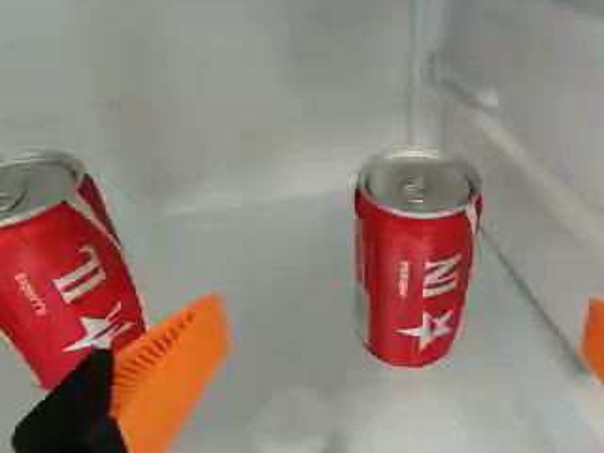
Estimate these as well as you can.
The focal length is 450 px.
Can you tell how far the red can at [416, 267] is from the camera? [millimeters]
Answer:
~190 mm
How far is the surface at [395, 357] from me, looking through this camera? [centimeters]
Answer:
~23.3 cm
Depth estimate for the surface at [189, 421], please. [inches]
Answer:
~10.0 in
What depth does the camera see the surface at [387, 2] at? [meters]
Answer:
~0.319 m
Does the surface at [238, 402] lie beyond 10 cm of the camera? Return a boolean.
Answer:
True
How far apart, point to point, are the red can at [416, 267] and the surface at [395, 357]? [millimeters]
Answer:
~67 mm
